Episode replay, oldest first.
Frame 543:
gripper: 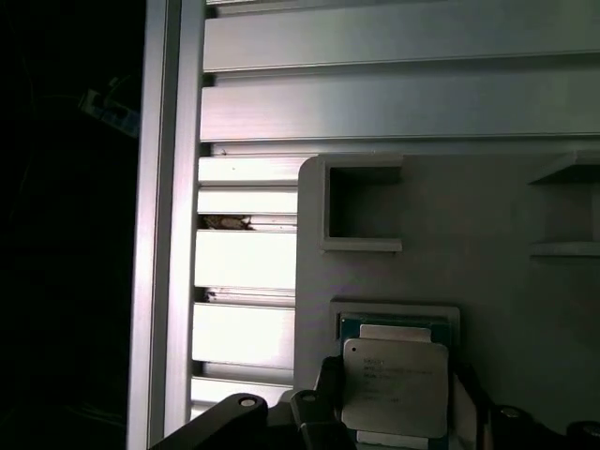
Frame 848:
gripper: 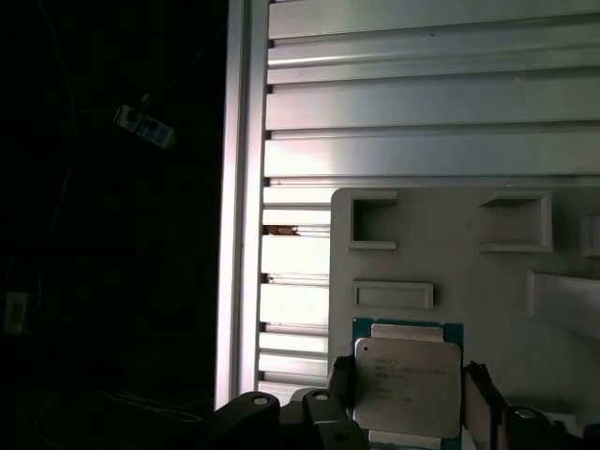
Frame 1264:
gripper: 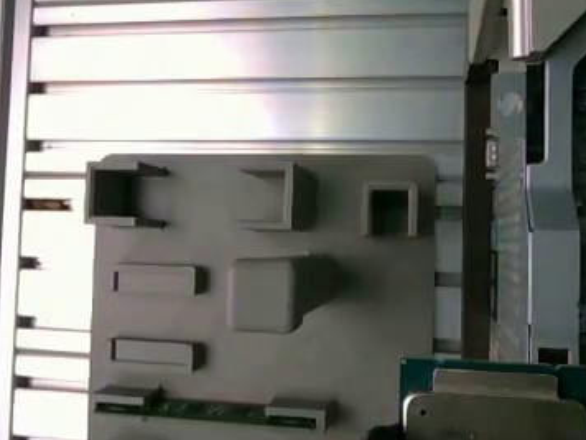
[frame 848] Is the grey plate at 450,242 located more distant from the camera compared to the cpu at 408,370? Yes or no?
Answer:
yes
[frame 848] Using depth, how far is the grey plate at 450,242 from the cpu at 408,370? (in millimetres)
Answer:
143 mm or so.
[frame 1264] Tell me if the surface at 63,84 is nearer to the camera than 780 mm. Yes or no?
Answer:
yes
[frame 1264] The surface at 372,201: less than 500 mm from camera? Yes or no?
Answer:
yes
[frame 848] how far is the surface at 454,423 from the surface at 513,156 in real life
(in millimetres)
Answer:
That's roughly 208 mm.
